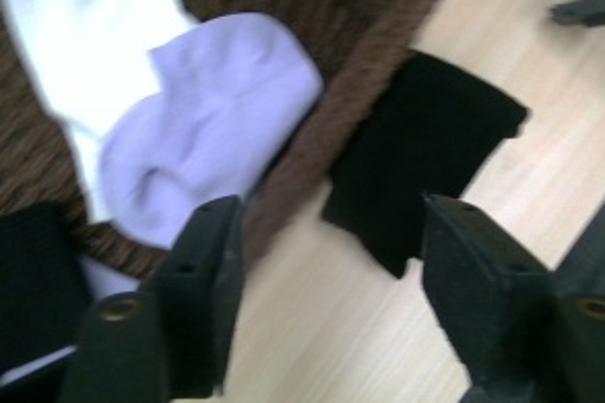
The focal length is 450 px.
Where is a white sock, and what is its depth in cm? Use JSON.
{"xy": [91, 5], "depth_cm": 22.1}
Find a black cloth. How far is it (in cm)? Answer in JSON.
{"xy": [434, 127], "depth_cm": 24.9}
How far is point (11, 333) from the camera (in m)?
0.213
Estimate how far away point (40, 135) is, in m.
0.233
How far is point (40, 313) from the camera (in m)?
0.217
